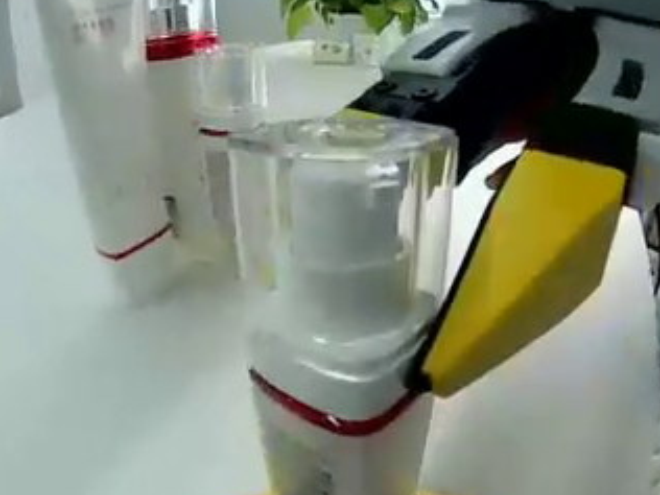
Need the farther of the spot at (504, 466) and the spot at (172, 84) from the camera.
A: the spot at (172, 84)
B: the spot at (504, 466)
A
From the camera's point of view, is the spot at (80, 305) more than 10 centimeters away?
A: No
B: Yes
B
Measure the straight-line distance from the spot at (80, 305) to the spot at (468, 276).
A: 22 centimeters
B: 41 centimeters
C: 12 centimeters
A
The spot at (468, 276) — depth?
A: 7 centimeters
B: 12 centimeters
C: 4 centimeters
A
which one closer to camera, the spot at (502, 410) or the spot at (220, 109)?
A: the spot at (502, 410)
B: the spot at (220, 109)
A
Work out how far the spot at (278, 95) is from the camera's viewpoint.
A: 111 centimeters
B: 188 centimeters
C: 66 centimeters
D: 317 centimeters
C
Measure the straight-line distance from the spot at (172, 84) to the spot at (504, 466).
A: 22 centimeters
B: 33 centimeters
A
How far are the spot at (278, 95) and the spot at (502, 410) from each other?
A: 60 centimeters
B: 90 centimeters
A
